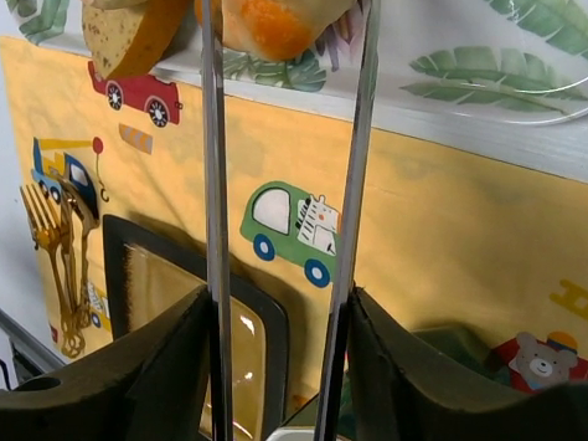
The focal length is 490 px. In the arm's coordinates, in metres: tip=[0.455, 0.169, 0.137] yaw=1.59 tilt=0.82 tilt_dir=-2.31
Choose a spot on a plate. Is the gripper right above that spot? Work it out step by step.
Plate: at (506, 29)
Spot straight below the gripper: (437, 209)
Error right in the image ≈ 0.023 m
Error up in the image ≈ 0.081 m
Image right, in the arm's axes = (cos(yaw), sin(yaw)) = (cos(1.59), sin(1.59)) = (-0.019, 1.000)
Image up, in the arm's axes = (-sin(yaw), cos(yaw)) = (-1.000, -0.019)
Move = error right × image right + error up × image up = 0.023 × (-0.019, 1.000) + 0.081 × (-1.000, -0.019) = (-0.081, 0.021) m
New position = tip + move = (0.455, 0.169) + (-0.081, 0.021) = (0.374, 0.190) m
Distance to move = √((-0.081)² + 0.021²) = 0.084 m
Lined up (within 0.02 m)? 0.084 ≥ 0.02, so no
